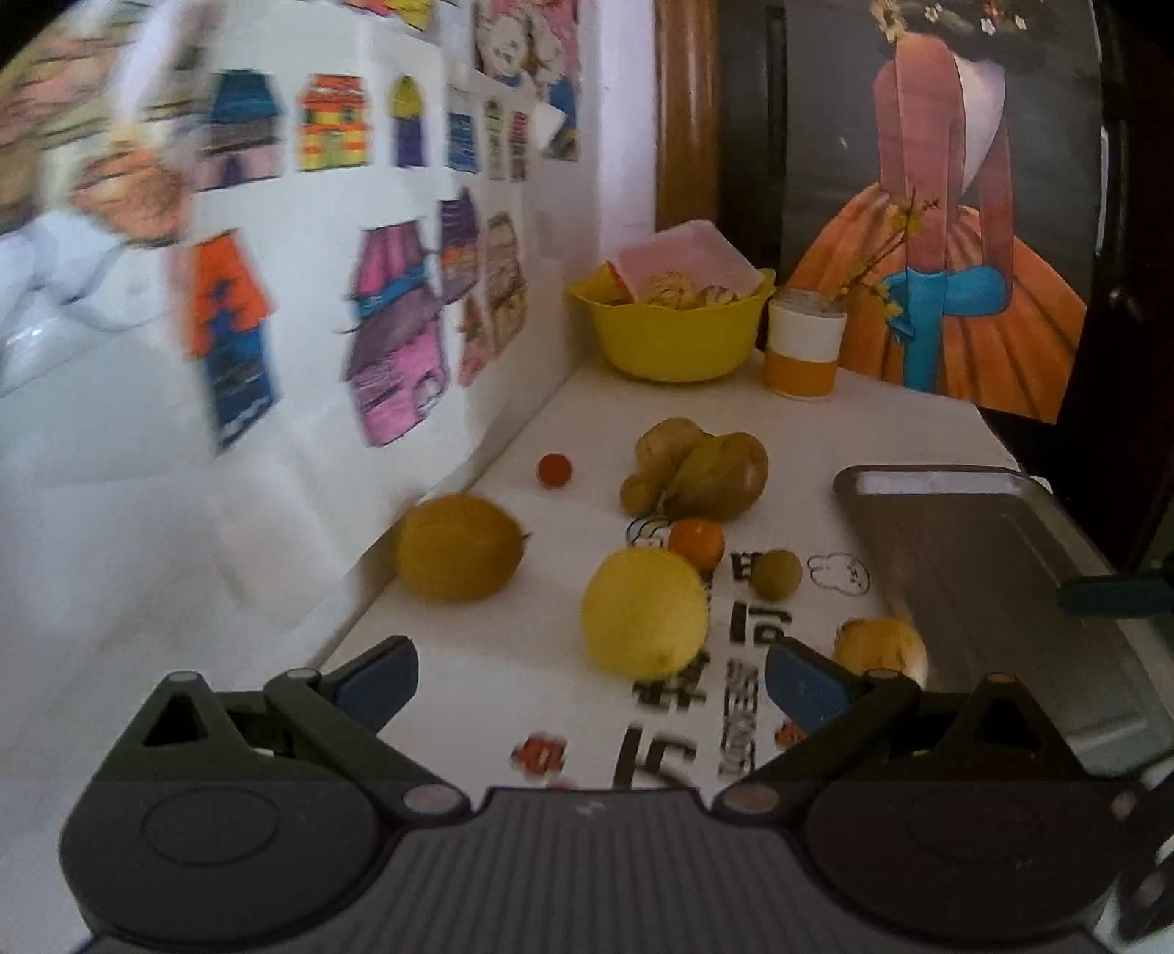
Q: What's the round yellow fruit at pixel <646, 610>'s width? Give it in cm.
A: 5.4 centimetres.
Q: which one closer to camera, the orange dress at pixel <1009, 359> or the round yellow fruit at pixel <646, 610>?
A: The round yellow fruit.
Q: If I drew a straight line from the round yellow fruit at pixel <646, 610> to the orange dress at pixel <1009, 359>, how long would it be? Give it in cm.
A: 91.1 centimetres.
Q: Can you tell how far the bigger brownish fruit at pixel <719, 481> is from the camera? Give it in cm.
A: 32.1 centimetres.
